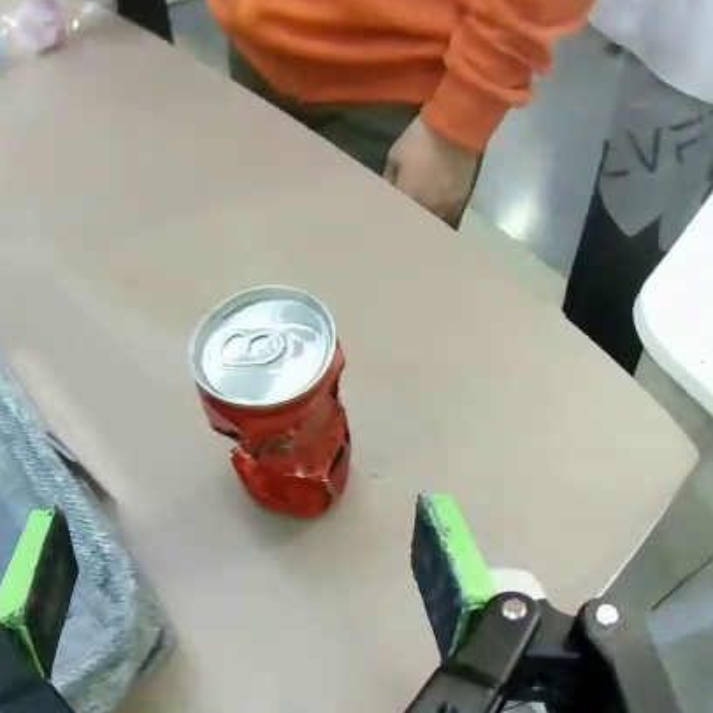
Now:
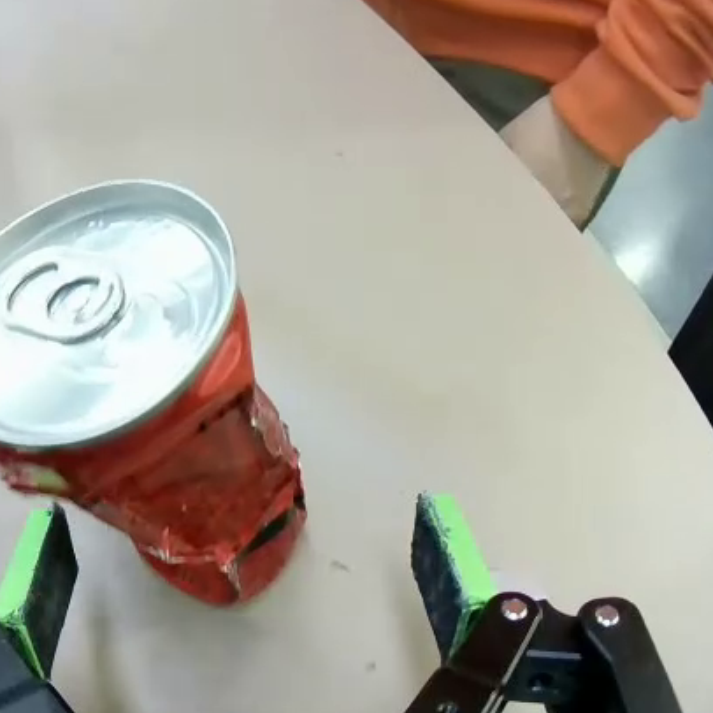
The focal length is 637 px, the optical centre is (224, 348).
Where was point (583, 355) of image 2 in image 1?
[480, 313]
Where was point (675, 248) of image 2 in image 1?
[548, 199]
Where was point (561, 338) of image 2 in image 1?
[463, 307]
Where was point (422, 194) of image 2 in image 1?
[346, 238]
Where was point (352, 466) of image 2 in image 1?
[362, 417]
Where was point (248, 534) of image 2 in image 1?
[333, 454]
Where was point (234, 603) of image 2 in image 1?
[326, 511]
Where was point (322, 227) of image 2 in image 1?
[291, 278]
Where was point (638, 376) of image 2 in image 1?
[520, 316]
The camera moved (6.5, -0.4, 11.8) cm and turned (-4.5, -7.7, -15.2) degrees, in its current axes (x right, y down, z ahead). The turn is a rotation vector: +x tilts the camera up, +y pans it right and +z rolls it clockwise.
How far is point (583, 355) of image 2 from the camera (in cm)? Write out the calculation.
In image 1: (480, 313)
Lens distortion: too large to triangulate
Depth by eye ≈ 22.6 cm
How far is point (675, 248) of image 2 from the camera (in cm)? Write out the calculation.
In image 1: (548, 199)
Lens distortion: too large to triangulate
Depth by eye ≈ 139.6 cm
